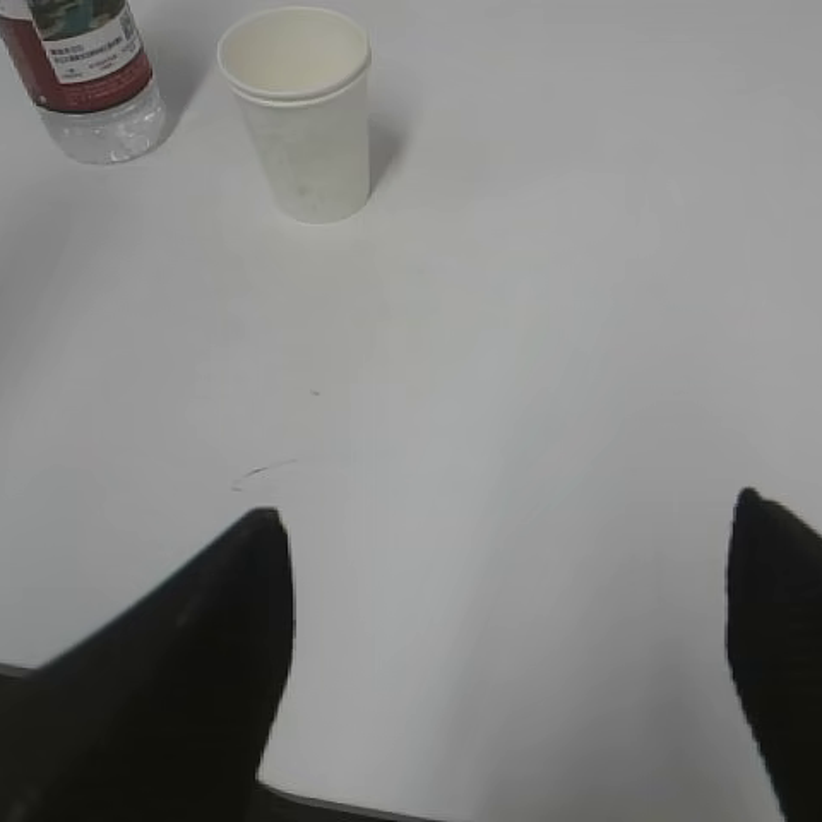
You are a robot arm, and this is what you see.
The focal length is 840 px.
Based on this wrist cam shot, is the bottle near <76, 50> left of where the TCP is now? Yes
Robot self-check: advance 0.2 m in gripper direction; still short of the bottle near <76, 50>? Yes
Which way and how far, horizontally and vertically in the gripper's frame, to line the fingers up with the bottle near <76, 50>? 0.209 m to the left; 0.048 m up
